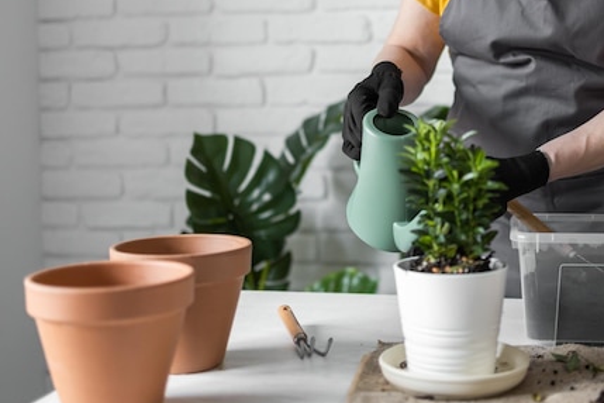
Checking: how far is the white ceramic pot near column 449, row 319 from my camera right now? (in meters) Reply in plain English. 1.53 meters, roughly.
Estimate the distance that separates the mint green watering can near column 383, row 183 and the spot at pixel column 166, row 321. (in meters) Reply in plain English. Close to 0.41 meters.
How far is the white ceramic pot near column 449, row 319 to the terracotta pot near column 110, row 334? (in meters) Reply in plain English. approx 0.37 meters
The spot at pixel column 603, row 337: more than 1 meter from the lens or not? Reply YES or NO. YES
